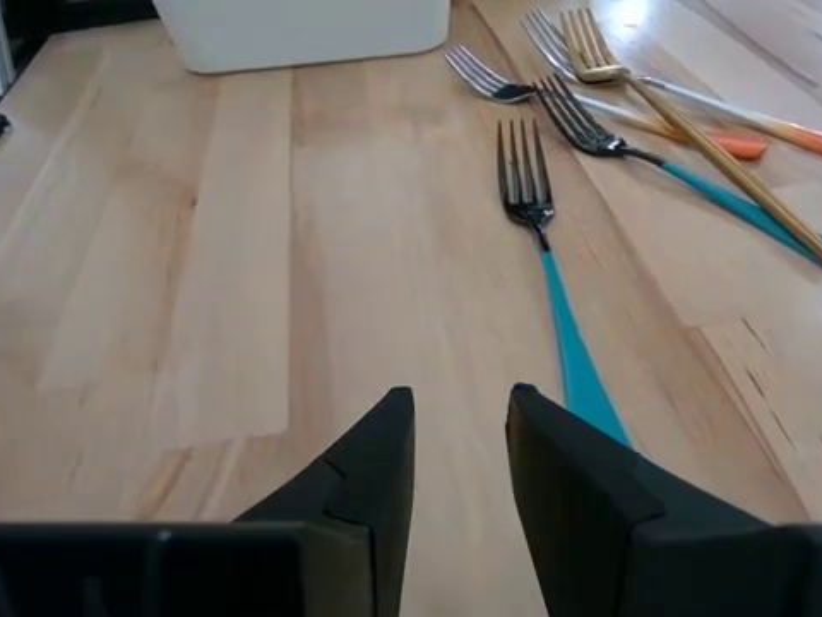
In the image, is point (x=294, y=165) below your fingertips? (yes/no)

No.

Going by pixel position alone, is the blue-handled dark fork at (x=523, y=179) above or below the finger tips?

In the frame, the blue-handled dark fork at (x=523, y=179) is above the finger tips.

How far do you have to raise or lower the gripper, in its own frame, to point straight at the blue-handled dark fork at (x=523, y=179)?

Shift 2.3 centimeters up.

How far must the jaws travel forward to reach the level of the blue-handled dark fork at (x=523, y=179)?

Something like 16.8 centimeters.

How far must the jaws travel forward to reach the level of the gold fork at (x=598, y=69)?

Something like 25.0 centimeters.

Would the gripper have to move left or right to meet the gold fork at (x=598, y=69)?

For the gold fork at (x=598, y=69), it's right.

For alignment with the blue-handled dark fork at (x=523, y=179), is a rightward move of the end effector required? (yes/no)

yes

